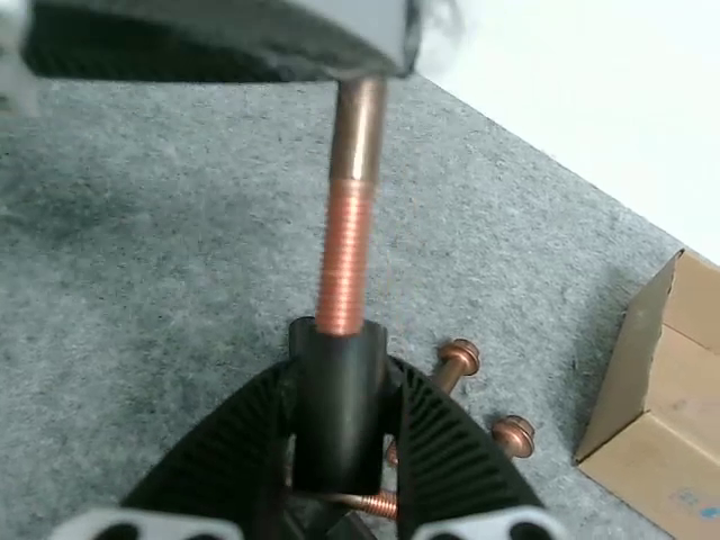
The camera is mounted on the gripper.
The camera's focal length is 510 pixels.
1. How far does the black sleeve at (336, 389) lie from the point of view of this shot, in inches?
Approx. 4.0 in.
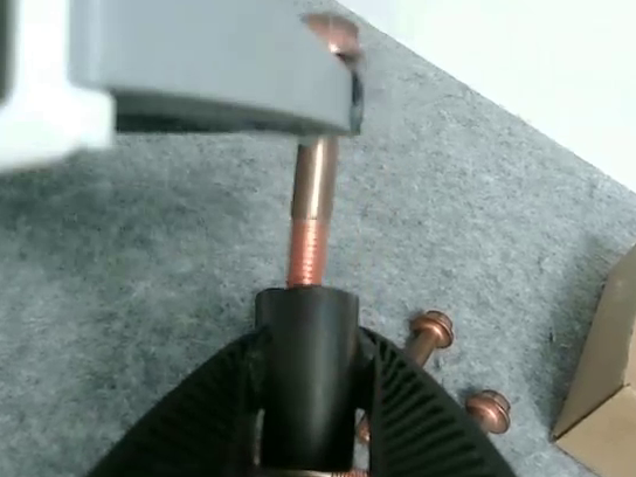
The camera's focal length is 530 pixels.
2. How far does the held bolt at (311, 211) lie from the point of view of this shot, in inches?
Approx. 5.0 in.
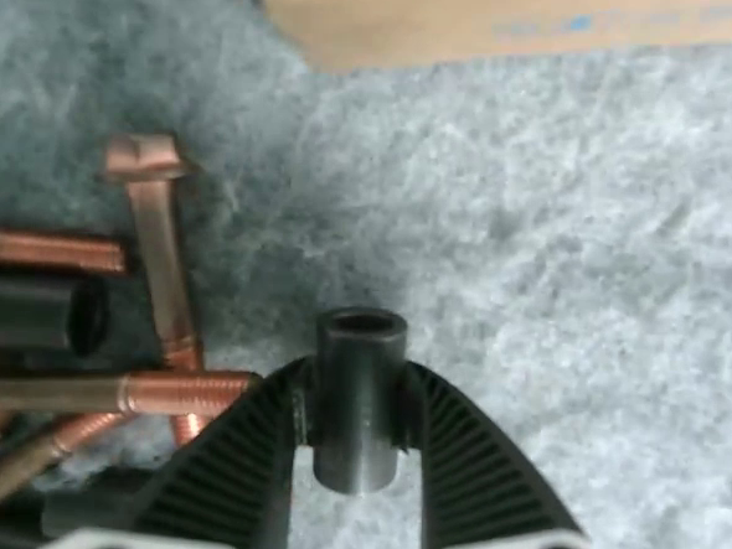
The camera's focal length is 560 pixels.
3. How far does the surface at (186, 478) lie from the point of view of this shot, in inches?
Approx. 3.4 in.
